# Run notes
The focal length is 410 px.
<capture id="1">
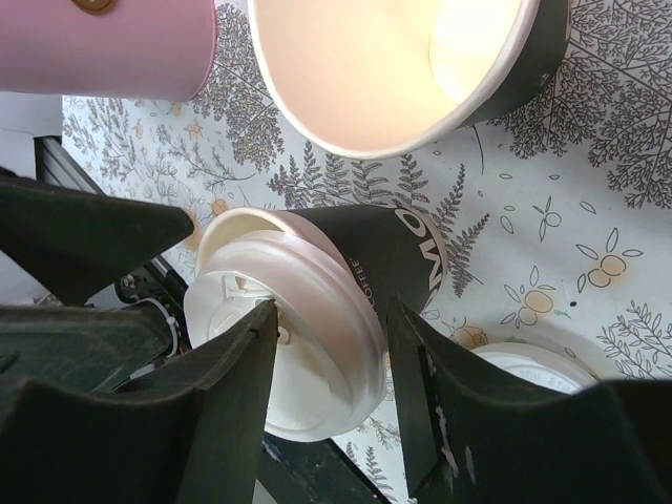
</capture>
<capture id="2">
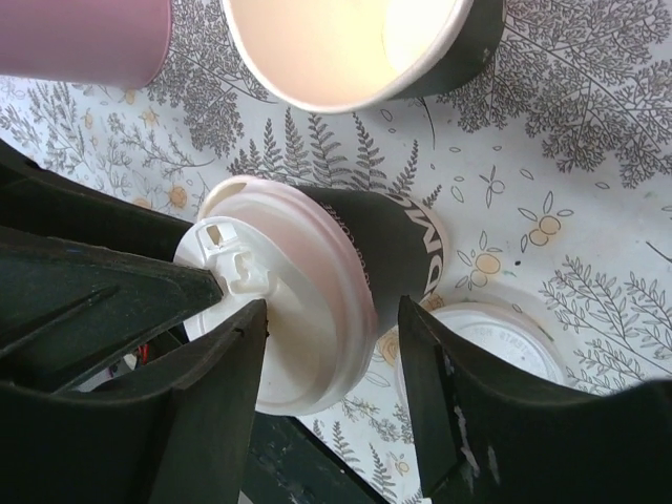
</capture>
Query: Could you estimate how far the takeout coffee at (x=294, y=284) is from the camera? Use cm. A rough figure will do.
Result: Estimated at 14 cm.
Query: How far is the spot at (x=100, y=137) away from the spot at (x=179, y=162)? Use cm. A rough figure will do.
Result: Straight line: 11 cm.
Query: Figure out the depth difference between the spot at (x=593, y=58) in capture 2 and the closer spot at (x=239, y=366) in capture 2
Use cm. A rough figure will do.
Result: My estimate is 7 cm.
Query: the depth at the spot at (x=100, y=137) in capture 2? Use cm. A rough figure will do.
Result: Roughly 37 cm.
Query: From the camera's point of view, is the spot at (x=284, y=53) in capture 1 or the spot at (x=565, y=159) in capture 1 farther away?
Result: The spot at (x=565, y=159) in capture 1, by depth.
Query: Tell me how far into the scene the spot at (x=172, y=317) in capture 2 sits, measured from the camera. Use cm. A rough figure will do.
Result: Estimated at 15 cm.
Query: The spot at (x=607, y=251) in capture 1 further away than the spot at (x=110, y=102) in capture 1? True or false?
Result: false
